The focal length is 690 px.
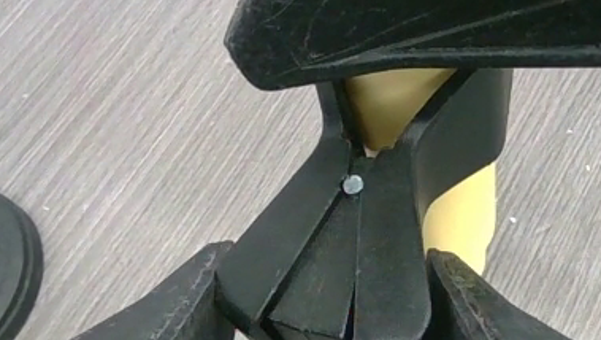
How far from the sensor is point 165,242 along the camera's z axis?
15.01 inches

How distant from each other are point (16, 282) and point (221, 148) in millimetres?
131

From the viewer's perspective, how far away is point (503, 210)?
34.9 cm

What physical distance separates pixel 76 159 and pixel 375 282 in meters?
0.339

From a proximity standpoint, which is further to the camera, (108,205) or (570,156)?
(108,205)

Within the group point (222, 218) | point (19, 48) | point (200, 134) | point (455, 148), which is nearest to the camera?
point (455, 148)

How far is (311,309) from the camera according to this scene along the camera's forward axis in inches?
4.58

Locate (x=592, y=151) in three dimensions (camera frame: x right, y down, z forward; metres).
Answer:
(0.155, -0.010, 0.354)

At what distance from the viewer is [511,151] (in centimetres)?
36.4

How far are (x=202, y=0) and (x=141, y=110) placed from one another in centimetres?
8.8

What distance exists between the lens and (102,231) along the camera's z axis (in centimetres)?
39.3

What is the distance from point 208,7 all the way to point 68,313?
212 mm

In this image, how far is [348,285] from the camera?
11.8 centimetres

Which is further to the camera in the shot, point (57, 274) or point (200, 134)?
point (200, 134)

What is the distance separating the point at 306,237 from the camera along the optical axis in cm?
12.4

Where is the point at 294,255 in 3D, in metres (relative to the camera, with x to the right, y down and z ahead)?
(-0.001, 0.015, 0.122)

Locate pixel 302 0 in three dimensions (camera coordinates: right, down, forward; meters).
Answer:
(0.000, -0.026, 0.108)

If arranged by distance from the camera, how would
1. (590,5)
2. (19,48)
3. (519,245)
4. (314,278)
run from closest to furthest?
(590,5)
(314,278)
(519,245)
(19,48)

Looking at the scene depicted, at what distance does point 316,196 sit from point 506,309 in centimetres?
4.2

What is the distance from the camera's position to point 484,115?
145 millimetres

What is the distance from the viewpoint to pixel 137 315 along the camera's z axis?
102 millimetres

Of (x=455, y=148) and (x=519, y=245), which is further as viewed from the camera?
(x=519, y=245)

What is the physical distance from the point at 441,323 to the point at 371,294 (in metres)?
0.013
